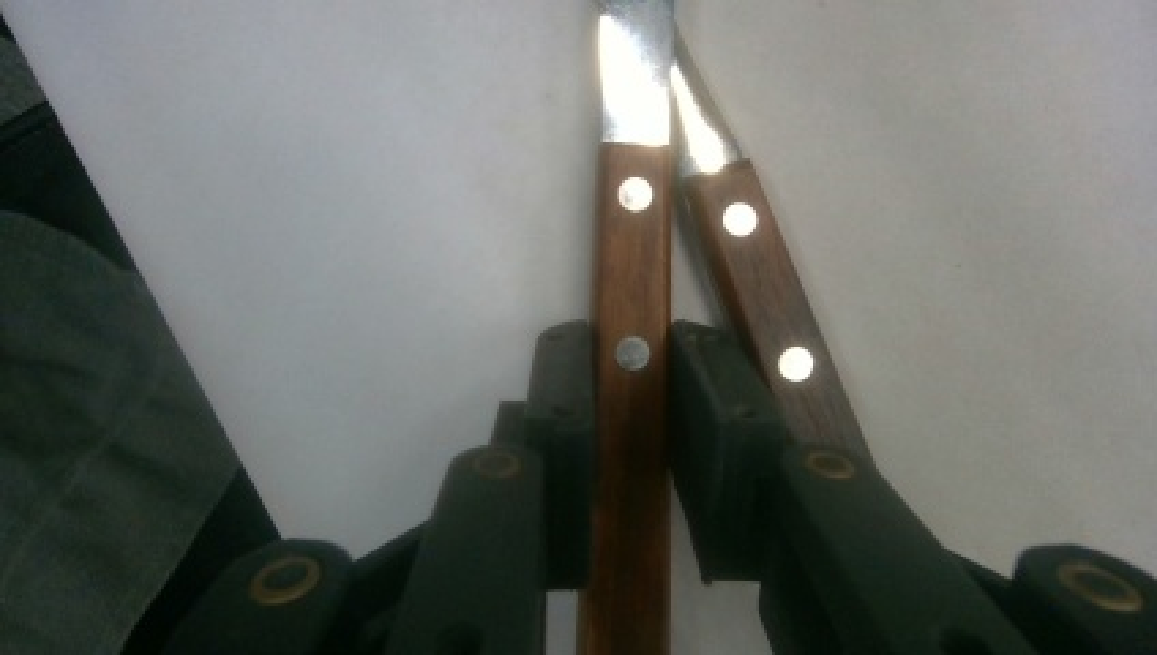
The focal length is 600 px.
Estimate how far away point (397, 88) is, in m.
0.119
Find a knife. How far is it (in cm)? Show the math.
Location: (623, 607)
Endpoints: (593, 327), (667, 327)
Span in pixels = 667 − 593 = 74 px
Actual span ≈ 1.1 cm
Depth = focal length × actual span / span in pixels = 600 × 1.1 / 74 = 8.9 cm
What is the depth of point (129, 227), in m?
0.121
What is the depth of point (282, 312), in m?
0.118
